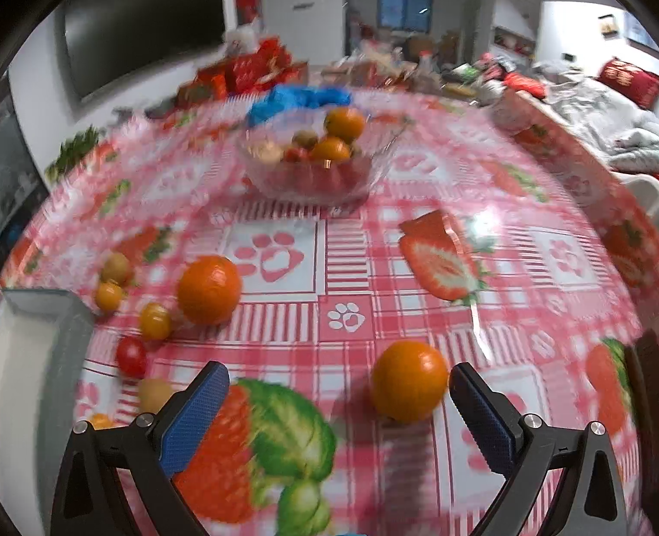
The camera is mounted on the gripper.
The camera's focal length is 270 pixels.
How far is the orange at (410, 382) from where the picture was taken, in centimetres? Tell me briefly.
The depth of the orange at (410, 382) is 9.8 centimetres.
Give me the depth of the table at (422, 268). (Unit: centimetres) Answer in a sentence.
In this image, the depth of the table at (422, 268) is roughly 16.5 centimetres.
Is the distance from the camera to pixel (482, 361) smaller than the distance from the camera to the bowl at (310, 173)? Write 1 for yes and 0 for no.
1
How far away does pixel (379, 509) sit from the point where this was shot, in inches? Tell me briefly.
The distance between the lens and pixel (379, 509) is 3.2 inches.
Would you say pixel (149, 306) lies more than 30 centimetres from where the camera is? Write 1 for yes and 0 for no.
0
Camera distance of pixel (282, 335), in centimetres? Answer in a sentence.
In this image, the depth of pixel (282, 335) is roughly 13.9 centimetres.
